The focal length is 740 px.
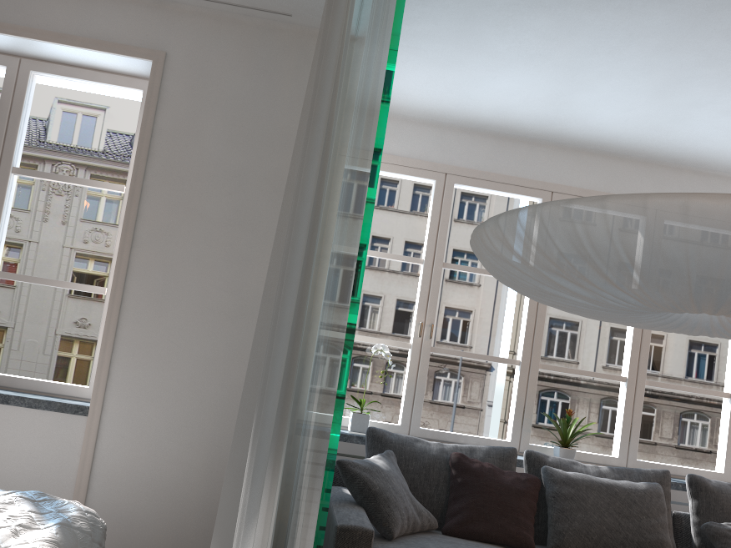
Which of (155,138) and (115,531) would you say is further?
(155,138)

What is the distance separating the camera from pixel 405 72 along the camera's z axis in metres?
4.04

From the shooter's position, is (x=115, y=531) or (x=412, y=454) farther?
(x=412, y=454)

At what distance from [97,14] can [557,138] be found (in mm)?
2732

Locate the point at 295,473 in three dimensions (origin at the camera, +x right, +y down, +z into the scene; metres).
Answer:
(-0.17, 0.47, 1.73)

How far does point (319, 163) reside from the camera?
1.83 metres

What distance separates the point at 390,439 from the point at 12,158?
2396 mm

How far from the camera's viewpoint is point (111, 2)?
363cm

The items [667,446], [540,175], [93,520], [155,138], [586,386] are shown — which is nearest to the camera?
[93,520]

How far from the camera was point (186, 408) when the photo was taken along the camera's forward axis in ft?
11.2

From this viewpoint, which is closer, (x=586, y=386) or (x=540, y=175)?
(x=540, y=175)

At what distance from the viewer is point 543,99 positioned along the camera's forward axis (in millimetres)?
4123

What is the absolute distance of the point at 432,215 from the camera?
4.62m

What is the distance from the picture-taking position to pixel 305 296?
189cm

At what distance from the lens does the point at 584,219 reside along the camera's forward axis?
1.81 meters

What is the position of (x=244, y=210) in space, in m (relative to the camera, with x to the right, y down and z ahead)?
(-0.58, -0.30, 3.56)

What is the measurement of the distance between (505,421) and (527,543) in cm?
5186

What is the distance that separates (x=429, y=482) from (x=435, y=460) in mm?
124

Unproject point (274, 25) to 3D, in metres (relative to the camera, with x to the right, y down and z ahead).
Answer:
(-0.45, -1.22, 3.69)

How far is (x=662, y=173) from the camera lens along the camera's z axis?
481 centimetres

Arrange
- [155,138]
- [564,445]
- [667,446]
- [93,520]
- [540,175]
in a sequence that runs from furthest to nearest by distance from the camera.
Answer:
1. [667,446]
2. [540,175]
3. [564,445]
4. [155,138]
5. [93,520]

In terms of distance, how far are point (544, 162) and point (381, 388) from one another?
5549 cm

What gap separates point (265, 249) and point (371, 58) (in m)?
2.49
